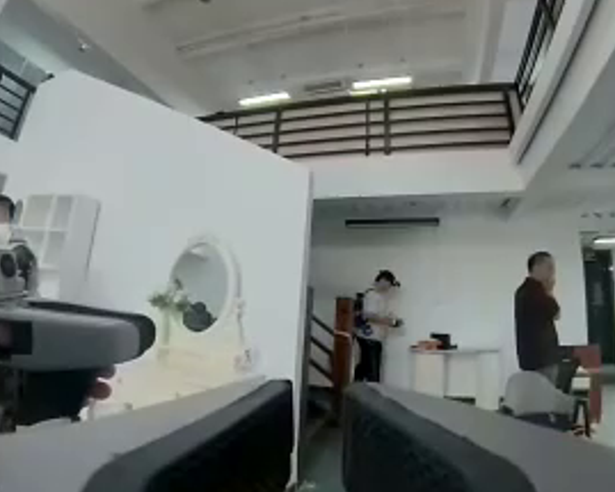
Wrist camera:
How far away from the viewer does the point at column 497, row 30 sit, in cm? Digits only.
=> 380.9
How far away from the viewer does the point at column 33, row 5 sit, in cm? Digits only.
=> 400.4
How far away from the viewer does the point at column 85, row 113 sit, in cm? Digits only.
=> 314.7
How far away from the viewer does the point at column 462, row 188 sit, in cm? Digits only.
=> 325.8
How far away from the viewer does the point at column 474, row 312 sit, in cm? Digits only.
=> 407.1
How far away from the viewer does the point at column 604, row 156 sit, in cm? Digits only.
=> 265.6
